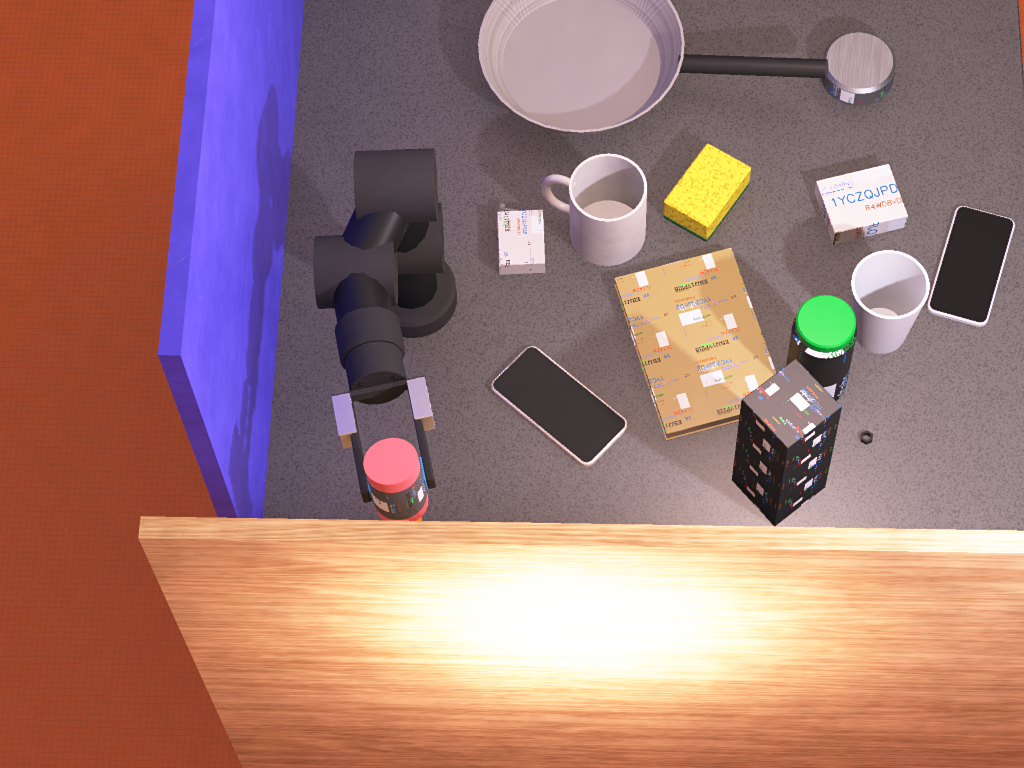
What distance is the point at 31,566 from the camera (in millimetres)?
3558

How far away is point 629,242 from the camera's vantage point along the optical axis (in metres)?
2.747

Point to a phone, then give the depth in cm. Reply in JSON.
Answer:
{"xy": [971, 266], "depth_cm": 275.7}

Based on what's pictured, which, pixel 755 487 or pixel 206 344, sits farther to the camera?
pixel 755 487

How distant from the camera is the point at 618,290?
108.68 inches

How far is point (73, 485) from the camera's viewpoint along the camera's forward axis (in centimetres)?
361.1

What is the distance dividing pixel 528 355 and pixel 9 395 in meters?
1.224

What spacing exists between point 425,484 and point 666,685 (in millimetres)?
304

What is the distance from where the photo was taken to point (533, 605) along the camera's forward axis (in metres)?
2.190

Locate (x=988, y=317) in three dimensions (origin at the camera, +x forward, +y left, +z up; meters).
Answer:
(2.731, -0.529, 0.074)

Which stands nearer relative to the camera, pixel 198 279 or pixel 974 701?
pixel 198 279

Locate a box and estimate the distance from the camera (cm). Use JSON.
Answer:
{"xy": [860, 204], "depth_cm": 277.4}

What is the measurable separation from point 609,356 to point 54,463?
3.930ft

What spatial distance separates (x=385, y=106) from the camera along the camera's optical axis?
9.458ft

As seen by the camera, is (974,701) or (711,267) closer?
(974,701)

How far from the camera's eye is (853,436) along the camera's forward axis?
2.682 meters

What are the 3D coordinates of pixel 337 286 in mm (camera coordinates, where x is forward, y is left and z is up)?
(2514, 178, 100)

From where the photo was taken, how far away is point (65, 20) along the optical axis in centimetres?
396.4

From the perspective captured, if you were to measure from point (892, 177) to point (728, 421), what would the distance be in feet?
1.150
